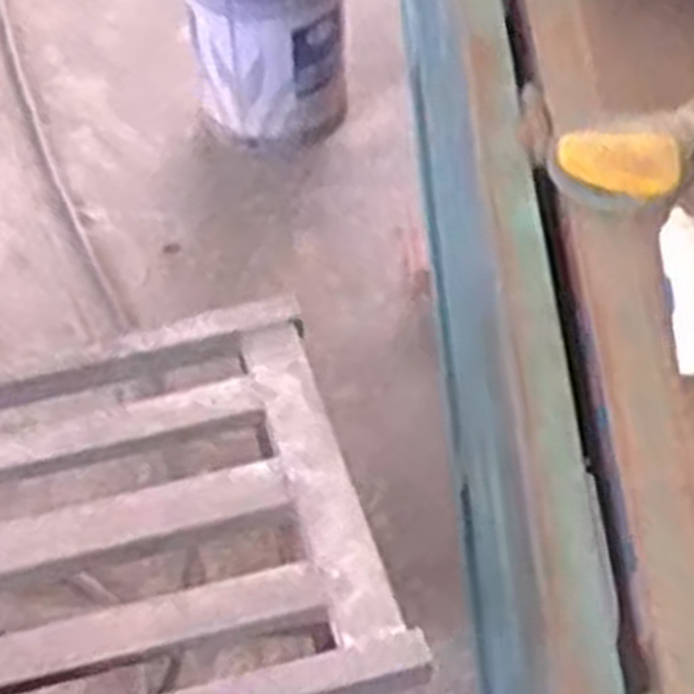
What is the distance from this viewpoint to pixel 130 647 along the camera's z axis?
2.847ft

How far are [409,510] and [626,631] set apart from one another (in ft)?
3.367

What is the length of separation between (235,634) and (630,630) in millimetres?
274

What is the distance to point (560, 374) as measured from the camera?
1.014 m

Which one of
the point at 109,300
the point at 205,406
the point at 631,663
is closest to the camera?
the point at 631,663

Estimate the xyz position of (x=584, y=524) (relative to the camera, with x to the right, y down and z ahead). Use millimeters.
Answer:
(177, 133, 951)

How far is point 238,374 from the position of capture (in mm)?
1058

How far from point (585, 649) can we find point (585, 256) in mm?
347

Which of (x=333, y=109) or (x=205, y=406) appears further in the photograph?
(x=333, y=109)

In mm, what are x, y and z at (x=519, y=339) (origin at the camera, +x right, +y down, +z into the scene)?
(144, -5, 1070)

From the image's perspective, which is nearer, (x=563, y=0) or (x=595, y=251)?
(x=595, y=251)

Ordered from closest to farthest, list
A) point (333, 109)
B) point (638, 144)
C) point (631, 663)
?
point (631, 663) < point (638, 144) < point (333, 109)

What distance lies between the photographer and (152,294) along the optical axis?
2096 mm

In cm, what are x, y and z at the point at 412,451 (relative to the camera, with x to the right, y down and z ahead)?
(10.0, 16.1, 193.8)

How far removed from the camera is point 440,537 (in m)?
1.838

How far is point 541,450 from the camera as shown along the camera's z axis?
1038 millimetres

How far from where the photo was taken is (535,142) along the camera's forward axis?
3.824ft

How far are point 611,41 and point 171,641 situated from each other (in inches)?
28.11

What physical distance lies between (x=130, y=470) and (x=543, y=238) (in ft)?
1.315

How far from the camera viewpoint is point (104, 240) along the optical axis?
7.094 ft

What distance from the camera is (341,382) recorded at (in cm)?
202.2

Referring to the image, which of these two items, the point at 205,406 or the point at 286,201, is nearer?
the point at 205,406

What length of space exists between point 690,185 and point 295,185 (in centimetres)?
119.5
